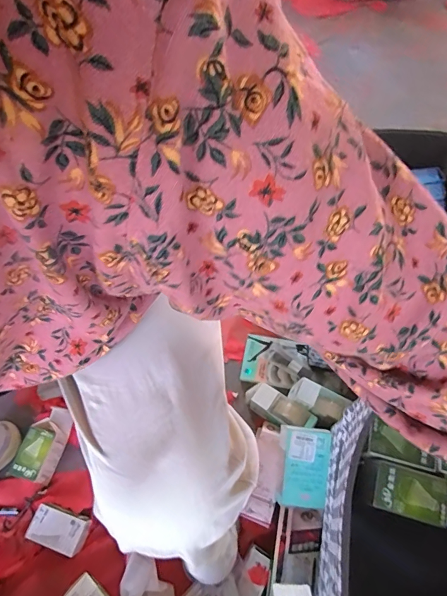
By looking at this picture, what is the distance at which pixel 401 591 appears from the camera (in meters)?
0.43

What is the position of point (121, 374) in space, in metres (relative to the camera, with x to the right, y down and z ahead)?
(-0.074, 0.056, 0.282)

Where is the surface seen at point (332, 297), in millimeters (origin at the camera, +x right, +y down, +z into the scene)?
(55, 0, 196)

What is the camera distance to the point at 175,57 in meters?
0.11

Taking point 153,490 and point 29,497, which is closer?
point 153,490

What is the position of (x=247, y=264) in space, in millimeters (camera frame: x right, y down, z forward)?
(11, -15, 177)

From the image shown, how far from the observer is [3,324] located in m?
0.22

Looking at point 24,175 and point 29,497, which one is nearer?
point 24,175

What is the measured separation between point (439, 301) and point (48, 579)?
71.0 centimetres

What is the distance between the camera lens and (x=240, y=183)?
0.14 m

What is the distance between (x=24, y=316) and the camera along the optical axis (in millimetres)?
231

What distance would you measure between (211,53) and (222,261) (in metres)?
0.09

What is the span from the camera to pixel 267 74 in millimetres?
122

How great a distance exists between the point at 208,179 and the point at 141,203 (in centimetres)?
2.5

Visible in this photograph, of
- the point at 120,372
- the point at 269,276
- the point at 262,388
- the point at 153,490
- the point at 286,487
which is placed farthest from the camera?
the point at 262,388

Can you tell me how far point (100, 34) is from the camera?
101 mm

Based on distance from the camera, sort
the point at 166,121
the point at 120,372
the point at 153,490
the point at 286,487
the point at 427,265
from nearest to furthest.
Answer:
1. the point at 166,121
2. the point at 427,265
3. the point at 153,490
4. the point at 120,372
5. the point at 286,487

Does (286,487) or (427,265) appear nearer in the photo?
(427,265)

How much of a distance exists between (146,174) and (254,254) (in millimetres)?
62

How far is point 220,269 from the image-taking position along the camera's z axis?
0.19 meters

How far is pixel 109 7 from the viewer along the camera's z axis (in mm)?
99

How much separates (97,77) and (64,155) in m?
0.04

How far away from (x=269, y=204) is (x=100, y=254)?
74 mm
